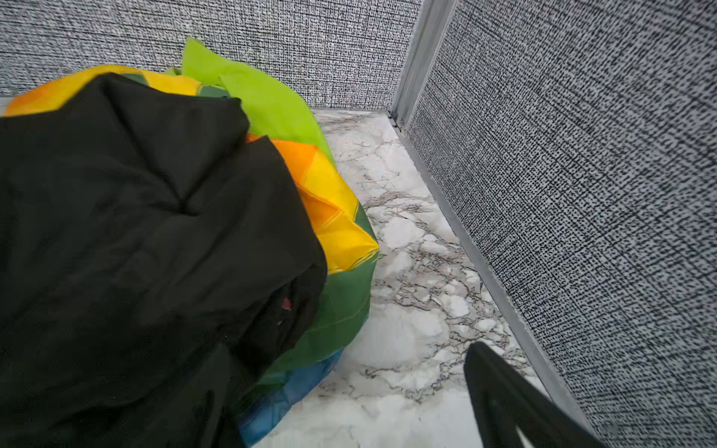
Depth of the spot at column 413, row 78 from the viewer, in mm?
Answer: Along the camera's viewing axis, the spot at column 413, row 78 is 475 mm out.
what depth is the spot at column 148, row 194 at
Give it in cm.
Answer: The camera sees the spot at column 148, row 194 at a depth of 12.3 cm.
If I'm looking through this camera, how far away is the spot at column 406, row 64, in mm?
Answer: In this image, the depth of the spot at column 406, row 64 is roughly 471 mm.
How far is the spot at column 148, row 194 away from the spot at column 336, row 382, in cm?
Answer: The distance separating the spot at column 148, row 194 and the spot at column 336, row 382 is roughly 18.1 cm.
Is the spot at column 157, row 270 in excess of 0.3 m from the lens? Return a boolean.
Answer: False
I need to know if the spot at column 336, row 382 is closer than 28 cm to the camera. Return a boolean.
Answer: True
